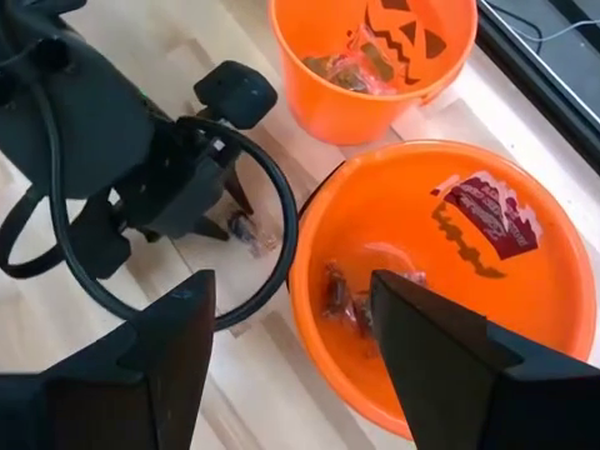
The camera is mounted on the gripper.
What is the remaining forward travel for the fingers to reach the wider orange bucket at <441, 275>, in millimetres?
Roughly 201 millimetres ahead of the tips.

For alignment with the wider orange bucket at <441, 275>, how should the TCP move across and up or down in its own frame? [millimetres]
You'd move 136 millimetres to the right and 101 millimetres down.

